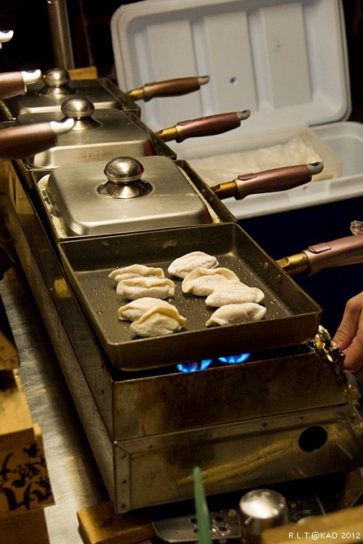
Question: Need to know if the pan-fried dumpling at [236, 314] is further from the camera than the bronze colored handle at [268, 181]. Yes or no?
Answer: No.

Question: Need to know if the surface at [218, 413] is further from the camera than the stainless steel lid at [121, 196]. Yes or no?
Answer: No.

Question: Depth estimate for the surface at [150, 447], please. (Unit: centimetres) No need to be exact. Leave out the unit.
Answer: 123

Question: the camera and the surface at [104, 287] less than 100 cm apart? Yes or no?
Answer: No.

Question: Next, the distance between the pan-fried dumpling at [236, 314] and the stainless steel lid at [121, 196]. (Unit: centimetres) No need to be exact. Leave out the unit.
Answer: 33

